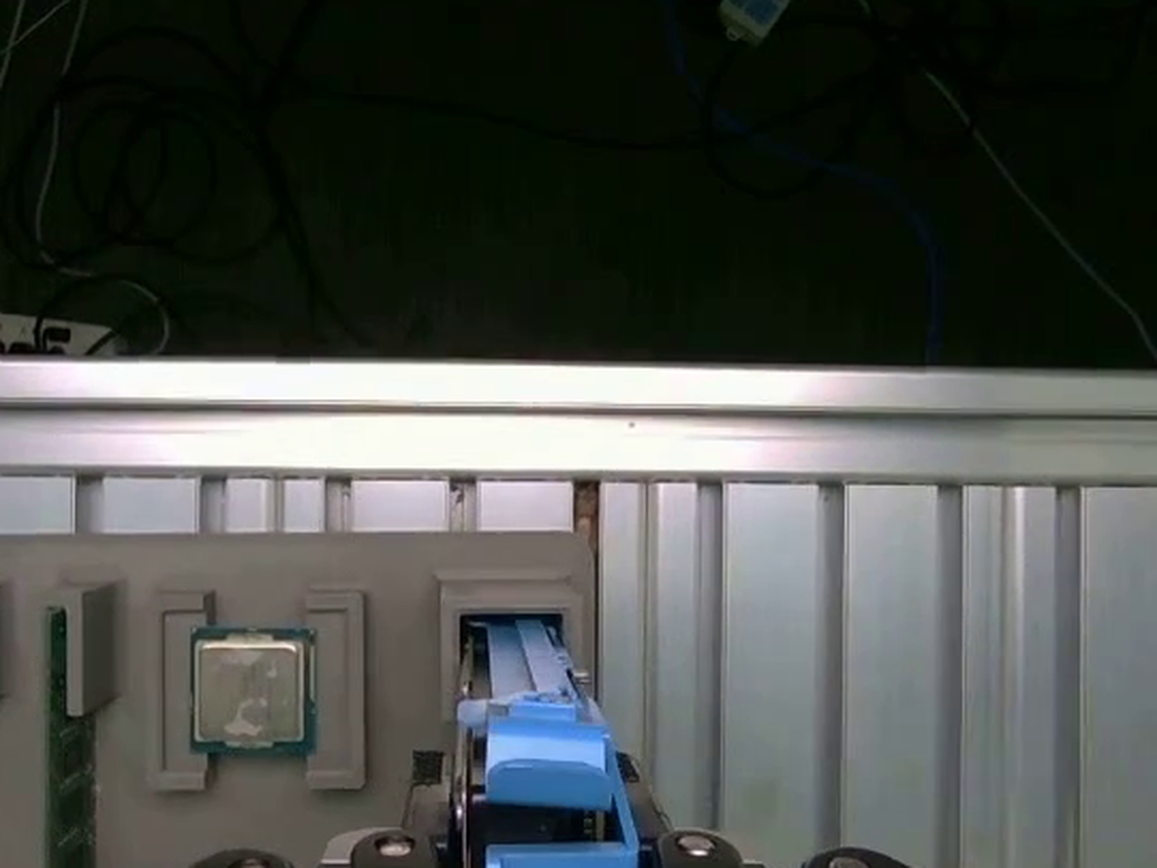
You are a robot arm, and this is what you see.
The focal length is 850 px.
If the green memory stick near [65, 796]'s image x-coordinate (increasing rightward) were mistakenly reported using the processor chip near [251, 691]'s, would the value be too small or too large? too large
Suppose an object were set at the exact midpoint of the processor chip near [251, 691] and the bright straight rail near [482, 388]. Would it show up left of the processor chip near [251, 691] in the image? no
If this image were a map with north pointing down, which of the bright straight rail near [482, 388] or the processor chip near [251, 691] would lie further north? the processor chip
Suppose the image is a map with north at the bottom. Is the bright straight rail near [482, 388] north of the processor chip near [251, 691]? no
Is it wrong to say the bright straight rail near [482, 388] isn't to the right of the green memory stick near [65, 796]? yes
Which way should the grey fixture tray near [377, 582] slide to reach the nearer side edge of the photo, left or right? left
